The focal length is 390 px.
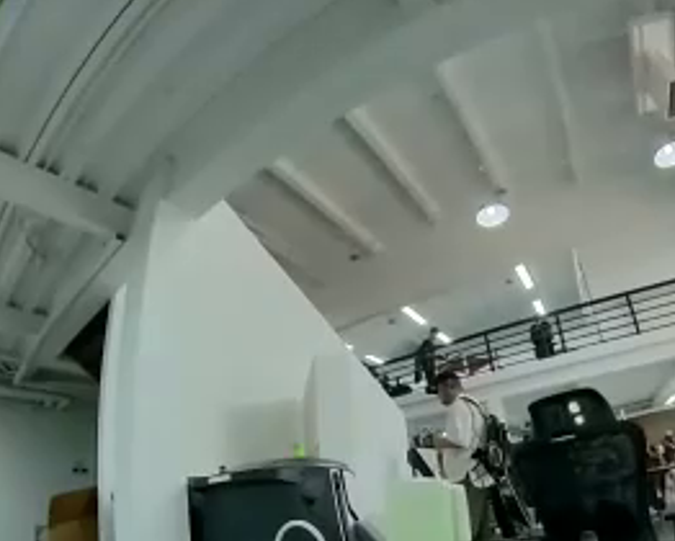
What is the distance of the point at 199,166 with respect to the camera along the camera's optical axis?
1867mm

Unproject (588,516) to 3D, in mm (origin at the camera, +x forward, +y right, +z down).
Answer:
(951, 855, 784)

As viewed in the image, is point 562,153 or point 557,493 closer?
point 557,493

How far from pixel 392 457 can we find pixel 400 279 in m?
4.225

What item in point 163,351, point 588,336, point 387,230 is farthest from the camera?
point 387,230

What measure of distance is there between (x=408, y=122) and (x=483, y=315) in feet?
12.492

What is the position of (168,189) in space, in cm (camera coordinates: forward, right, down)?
(198.8, -83.2, -43.0)

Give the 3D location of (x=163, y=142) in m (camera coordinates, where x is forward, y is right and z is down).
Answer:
(1.991, -0.860, -0.665)

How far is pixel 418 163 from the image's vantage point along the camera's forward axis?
21.838 feet

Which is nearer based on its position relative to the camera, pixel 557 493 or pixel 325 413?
pixel 557 493

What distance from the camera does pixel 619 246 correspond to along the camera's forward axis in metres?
5.639

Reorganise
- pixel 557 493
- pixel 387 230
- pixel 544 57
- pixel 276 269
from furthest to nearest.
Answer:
pixel 387 230 > pixel 544 57 > pixel 276 269 > pixel 557 493

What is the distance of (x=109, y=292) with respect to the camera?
2.581 meters

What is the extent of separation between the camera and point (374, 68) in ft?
4.824

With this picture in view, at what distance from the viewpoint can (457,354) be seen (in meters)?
6.839

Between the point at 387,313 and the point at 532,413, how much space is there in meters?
6.655

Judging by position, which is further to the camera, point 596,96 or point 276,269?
point 596,96

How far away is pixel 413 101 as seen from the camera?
18.662 feet

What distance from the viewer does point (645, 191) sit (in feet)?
18.419

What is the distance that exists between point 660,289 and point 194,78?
21.263 feet

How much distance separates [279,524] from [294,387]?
2254mm

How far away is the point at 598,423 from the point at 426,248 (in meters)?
6.763

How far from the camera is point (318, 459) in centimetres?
149.4
